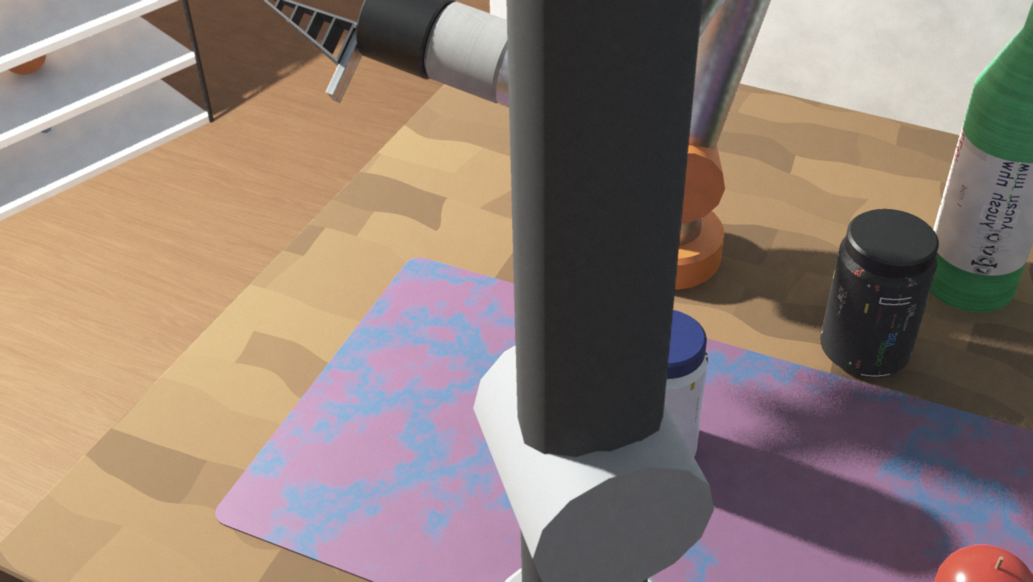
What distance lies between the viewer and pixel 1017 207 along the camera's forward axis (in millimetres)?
915

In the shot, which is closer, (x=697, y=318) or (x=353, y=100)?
(x=697, y=318)

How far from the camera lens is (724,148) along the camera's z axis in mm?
1163

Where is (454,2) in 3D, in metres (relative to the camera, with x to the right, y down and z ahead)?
(-0.042, -0.197, 0.823)

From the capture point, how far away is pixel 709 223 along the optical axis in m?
1.024

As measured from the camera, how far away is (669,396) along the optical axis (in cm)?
80.2

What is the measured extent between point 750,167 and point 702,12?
374 mm

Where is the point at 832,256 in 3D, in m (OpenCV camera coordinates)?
(0.274, -0.030, 1.043)

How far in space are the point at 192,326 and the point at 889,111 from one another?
1.187 metres

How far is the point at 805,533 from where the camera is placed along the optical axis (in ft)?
2.709

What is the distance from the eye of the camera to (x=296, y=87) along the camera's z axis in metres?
2.463

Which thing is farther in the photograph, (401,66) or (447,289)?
(447,289)

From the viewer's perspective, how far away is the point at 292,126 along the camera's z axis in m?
2.359

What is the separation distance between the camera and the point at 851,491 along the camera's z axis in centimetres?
85.2

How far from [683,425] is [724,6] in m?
0.297

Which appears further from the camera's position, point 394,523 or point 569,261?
point 394,523

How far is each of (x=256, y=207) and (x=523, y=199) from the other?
1.752m

